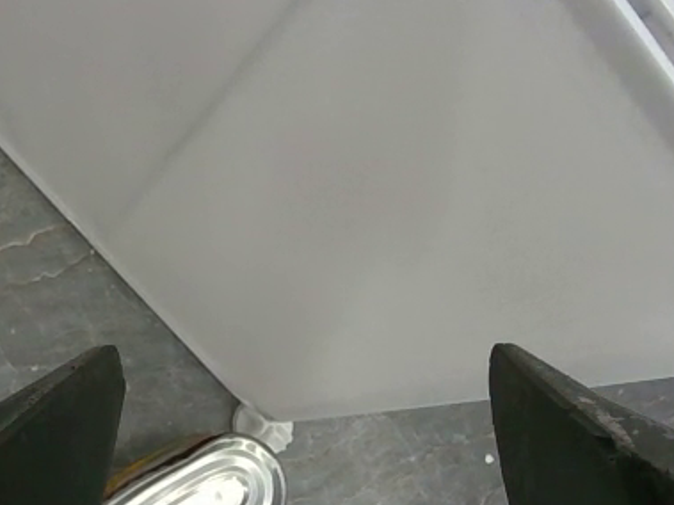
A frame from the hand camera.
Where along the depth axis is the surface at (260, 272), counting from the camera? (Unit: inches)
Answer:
11.0 inches
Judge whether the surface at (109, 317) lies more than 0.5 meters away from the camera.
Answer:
no
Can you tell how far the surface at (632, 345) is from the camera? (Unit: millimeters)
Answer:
184 millimeters
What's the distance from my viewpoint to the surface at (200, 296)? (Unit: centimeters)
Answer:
33.0 centimeters
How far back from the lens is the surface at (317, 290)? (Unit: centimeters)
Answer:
26.1 centimeters
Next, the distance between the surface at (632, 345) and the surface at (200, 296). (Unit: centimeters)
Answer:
20.4 centimeters
